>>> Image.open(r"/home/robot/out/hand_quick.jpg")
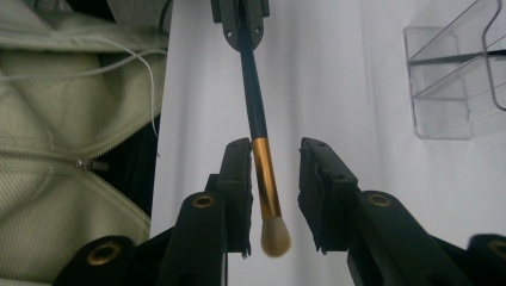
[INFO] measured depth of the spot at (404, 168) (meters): 0.25
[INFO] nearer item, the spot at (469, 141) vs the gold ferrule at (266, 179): gold ferrule at (266, 179)
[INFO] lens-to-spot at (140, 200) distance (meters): 0.27
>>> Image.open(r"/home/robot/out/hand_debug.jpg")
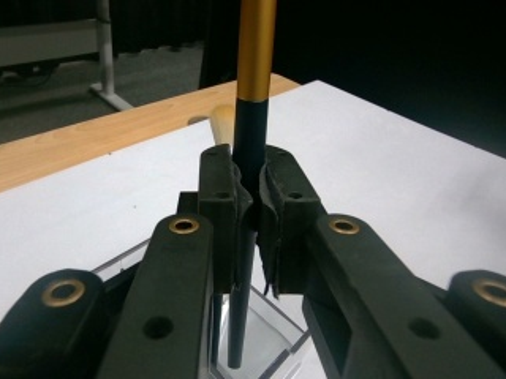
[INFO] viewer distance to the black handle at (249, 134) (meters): 0.10
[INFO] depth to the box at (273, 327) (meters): 0.22
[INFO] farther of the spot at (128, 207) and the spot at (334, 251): spot at (128, 207)
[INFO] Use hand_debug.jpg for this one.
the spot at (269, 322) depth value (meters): 0.22
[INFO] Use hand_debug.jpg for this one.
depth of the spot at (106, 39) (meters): 1.53
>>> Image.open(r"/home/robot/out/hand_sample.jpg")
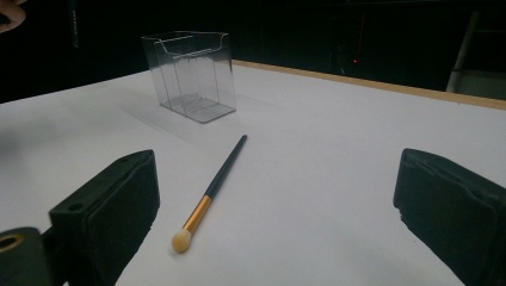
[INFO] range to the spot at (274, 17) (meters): 1.38
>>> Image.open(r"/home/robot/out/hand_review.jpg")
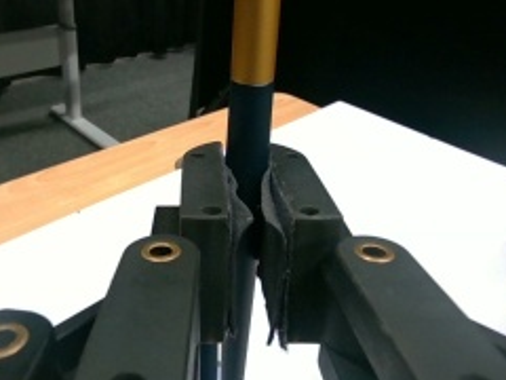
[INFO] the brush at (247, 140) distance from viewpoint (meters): 0.10
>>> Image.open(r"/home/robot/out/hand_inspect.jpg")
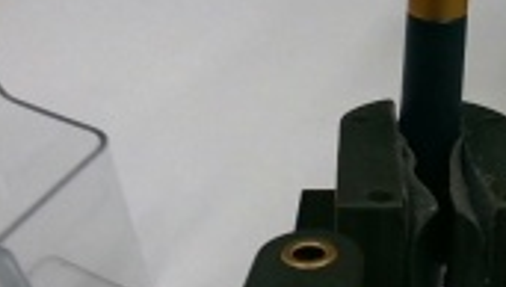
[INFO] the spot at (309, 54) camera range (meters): 0.38
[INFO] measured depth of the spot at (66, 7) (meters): 0.43
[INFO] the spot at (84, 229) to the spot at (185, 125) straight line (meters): 0.14
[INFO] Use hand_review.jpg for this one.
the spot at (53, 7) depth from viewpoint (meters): 1.93
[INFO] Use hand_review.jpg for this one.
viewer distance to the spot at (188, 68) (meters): 2.55
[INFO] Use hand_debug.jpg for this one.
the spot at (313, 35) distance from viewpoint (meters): 1.15
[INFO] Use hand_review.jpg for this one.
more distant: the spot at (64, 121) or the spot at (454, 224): spot at (64, 121)
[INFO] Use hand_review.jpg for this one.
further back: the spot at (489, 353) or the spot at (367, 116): spot at (367, 116)
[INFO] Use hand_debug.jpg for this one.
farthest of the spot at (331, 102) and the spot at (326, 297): spot at (331, 102)
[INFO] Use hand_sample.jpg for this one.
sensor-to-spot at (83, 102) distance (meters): 0.44
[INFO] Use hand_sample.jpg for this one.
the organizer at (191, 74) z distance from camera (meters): 0.30
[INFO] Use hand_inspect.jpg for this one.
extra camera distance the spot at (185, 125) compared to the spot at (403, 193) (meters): 0.26
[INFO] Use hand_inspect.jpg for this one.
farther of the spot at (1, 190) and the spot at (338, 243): spot at (1, 190)
